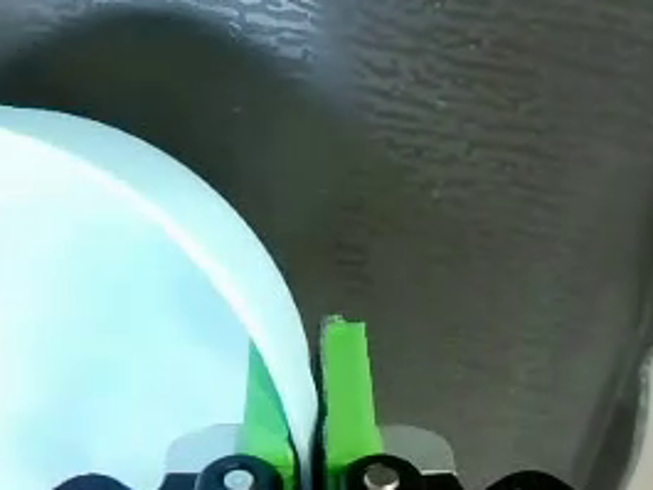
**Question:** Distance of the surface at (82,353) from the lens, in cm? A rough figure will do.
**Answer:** 16 cm

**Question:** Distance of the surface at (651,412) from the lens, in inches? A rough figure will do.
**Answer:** 7 in

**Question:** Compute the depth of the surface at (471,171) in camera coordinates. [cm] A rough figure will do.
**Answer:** 17 cm

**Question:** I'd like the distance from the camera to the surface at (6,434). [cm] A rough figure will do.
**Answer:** 17 cm

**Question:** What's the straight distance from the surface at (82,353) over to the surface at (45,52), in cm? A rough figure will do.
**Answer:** 6 cm

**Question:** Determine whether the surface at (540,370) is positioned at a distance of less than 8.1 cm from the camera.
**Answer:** no

